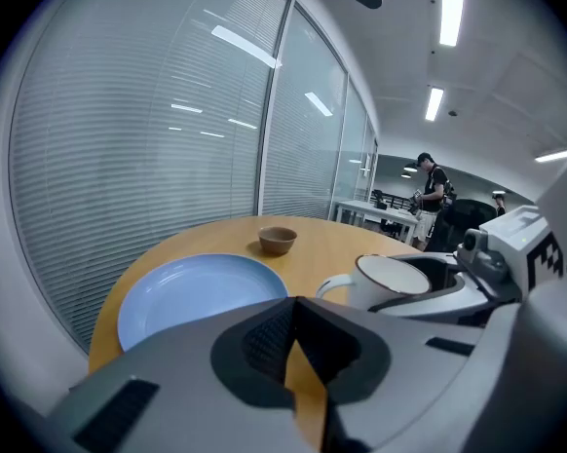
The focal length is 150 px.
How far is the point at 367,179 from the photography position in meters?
3.09

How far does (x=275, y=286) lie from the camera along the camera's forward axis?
0.25m

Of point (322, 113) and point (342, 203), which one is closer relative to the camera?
point (322, 113)

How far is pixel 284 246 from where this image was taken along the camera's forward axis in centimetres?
38.5

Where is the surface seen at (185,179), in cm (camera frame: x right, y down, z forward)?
(-39.6, -18.8, 52.2)

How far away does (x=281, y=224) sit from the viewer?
676mm

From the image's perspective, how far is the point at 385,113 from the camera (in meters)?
2.83

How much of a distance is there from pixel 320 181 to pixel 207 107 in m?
1.09

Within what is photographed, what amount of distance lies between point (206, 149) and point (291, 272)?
59.4cm

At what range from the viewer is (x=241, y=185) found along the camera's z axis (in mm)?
741

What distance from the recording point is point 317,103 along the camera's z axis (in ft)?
3.15

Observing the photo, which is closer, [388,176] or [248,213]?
[248,213]

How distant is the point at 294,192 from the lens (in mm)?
1099

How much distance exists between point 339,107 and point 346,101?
0.22m

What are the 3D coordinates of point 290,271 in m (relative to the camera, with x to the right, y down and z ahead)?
(0.017, 0.106, 0.335)

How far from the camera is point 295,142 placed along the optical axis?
3.077 feet

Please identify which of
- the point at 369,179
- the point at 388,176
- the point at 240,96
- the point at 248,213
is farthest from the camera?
the point at 388,176

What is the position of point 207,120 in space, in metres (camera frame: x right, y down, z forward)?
(-0.323, -0.440, 0.498)

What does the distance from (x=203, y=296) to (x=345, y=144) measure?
1946mm

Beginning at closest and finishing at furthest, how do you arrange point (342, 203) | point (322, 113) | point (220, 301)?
point (220, 301) < point (322, 113) < point (342, 203)

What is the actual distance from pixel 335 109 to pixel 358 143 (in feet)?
3.23

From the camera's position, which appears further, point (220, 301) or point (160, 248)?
point (160, 248)

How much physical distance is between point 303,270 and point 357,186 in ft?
8.48
